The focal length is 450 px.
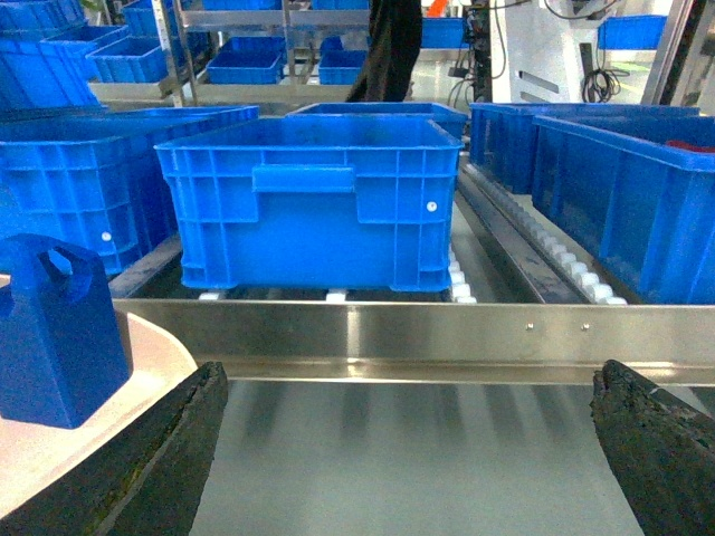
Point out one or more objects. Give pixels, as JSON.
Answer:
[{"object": "white rollers", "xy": [558, 262]}, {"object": "rail", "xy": [447, 334]}]

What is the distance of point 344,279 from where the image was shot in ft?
1.663

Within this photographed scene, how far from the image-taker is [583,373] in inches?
19.04

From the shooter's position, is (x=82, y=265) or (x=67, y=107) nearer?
(x=82, y=265)

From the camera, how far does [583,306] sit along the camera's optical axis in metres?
0.452

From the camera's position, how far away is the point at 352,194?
461mm

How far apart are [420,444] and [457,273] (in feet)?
1.130

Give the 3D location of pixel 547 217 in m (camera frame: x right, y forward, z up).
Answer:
(0.328, 0.800, 0.110)

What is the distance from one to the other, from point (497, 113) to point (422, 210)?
63.4cm

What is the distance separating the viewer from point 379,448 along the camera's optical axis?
0.750 meters

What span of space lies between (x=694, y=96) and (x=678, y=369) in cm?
86.7

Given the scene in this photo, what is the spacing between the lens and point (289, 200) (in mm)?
468

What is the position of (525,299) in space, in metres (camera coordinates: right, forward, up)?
(0.188, 0.523, -0.025)

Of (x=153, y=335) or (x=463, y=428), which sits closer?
(x=153, y=335)

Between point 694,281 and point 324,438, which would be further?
point 324,438

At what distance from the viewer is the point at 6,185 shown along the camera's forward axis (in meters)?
0.496

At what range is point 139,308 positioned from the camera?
0.455 metres

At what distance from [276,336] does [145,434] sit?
395 mm
